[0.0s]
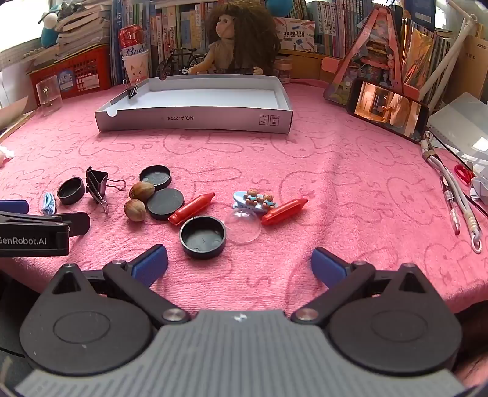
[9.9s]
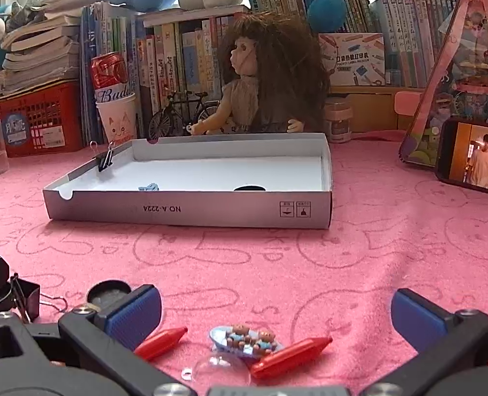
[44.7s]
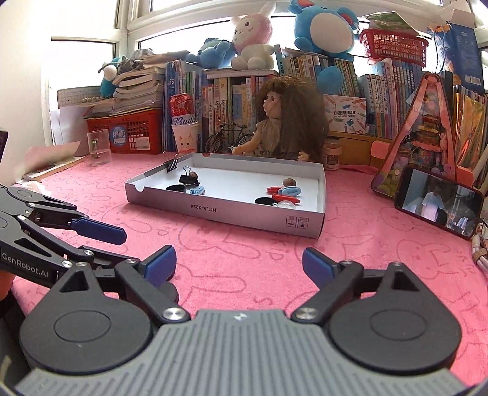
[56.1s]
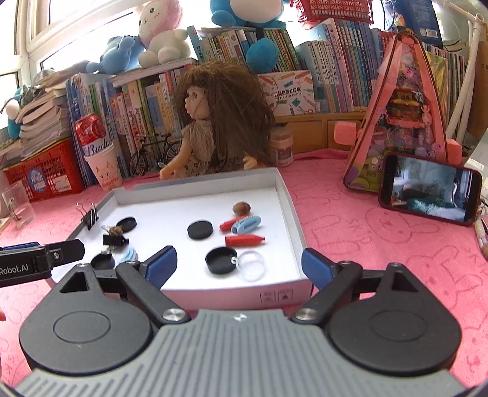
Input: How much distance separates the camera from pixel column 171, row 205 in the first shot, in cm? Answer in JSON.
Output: {"value_cm": 18.8}
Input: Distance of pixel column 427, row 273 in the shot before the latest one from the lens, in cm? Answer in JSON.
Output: {"value_cm": 18.0}
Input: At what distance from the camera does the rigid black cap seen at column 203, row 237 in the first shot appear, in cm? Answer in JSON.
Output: {"value_cm": 16.8}
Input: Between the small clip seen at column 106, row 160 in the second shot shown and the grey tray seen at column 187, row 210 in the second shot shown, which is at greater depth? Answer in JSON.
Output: {"value": "small clip"}
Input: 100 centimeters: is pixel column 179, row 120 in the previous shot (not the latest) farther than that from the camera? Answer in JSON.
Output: {"value": false}
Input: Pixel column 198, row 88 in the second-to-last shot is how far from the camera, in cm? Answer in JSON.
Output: {"value_cm": 63.8}
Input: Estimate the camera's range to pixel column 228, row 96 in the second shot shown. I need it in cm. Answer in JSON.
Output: {"value_cm": 59.6}
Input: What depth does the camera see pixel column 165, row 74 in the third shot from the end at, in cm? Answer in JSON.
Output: {"value_cm": 69.2}
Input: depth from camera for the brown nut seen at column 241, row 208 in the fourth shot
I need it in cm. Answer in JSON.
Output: {"value_cm": 30.9}
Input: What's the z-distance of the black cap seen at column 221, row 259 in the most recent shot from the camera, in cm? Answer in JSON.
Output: {"value_cm": 23.1}
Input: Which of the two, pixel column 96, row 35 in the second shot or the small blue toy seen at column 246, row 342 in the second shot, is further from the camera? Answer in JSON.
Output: {"value": "pixel column 96, row 35 in the second shot"}
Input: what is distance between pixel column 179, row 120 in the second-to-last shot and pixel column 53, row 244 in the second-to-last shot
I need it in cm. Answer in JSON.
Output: {"value_cm": 53.8}
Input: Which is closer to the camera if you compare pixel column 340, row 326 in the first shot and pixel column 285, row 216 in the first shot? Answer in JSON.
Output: {"value": "pixel column 340, row 326 in the first shot"}
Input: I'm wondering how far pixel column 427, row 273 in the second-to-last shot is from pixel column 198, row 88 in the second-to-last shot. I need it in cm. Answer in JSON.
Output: {"value_cm": 70.6}
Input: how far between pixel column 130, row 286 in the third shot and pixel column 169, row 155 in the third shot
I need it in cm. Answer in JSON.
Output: {"value_cm": 64.6}
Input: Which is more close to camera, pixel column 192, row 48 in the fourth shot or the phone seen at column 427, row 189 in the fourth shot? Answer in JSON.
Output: {"value": "phone seen at column 427, row 189 in the fourth shot"}
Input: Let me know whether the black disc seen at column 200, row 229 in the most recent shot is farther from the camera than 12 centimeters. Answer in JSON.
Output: {"value": true}
